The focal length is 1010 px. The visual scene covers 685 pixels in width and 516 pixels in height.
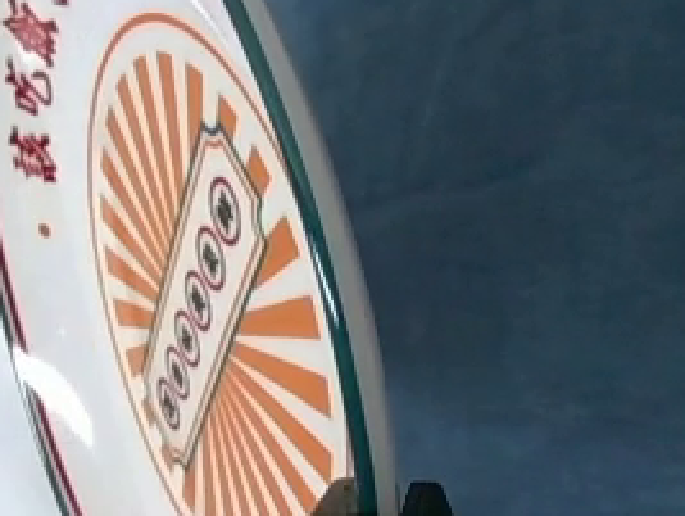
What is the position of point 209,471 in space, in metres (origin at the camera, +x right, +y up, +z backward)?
(-0.029, -0.047, -0.222)

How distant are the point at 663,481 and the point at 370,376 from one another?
0.131 meters

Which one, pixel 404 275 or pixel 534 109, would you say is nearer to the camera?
pixel 534 109

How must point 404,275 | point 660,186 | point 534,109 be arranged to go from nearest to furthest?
point 660,186 < point 534,109 < point 404,275

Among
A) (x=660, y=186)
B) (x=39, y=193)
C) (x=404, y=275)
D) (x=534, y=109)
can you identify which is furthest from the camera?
(x=404, y=275)

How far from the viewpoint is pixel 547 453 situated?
253mm

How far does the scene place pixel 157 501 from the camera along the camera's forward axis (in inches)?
9.86

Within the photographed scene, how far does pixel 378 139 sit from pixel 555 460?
0.327 feet

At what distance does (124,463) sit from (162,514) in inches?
0.75

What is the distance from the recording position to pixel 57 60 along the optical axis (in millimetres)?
232

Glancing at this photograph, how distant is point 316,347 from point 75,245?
0.113m

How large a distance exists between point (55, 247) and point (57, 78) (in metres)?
0.048

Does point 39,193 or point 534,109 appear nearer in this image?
point 534,109

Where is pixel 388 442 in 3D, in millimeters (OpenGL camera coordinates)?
(6, -24, -126)

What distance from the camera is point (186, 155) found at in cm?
19.3

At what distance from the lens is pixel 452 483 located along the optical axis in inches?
11.12

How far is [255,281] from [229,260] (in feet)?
0.034

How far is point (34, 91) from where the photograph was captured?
0.244 metres

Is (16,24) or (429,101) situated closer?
(16,24)

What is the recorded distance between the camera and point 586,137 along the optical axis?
232 mm

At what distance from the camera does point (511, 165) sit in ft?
0.818

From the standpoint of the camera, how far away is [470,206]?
26.2 centimetres

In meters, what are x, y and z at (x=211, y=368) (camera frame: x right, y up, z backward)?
(-0.026, -0.023, -0.208)
